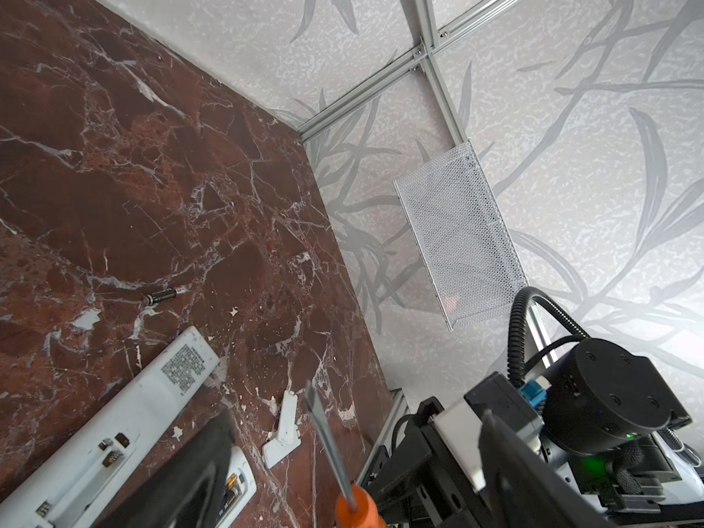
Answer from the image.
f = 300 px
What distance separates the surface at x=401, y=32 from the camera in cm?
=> 67.1
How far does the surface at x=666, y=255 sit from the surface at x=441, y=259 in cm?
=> 43.6
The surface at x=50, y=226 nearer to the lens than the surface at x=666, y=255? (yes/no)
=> Yes.
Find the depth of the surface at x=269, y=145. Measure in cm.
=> 62.9
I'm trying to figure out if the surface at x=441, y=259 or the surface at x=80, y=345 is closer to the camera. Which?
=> surface at x=80, y=345
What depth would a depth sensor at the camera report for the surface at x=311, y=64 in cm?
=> 65.5
